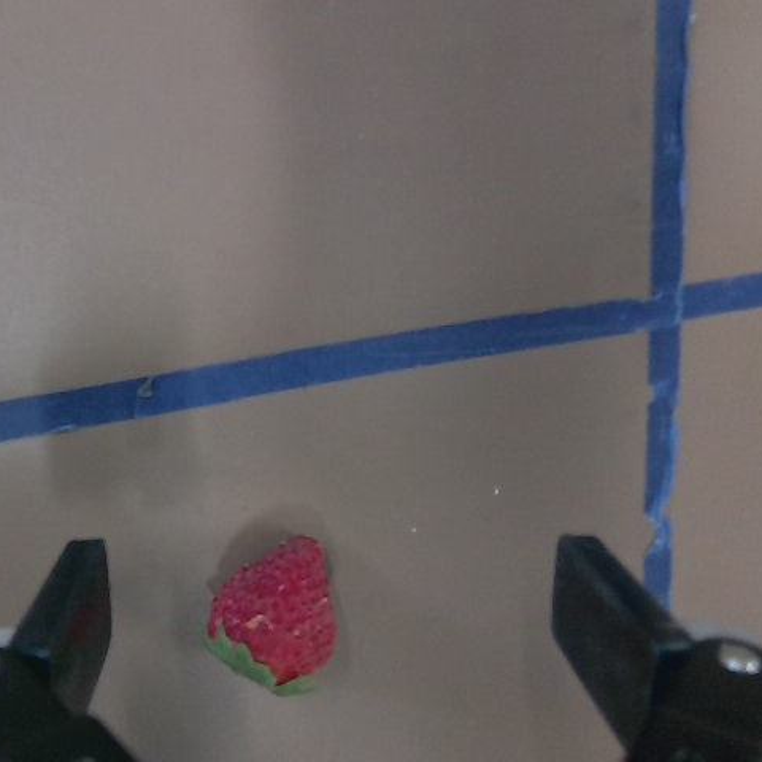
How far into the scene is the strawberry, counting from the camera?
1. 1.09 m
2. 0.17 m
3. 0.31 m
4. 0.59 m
2
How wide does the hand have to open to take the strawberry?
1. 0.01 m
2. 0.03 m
2
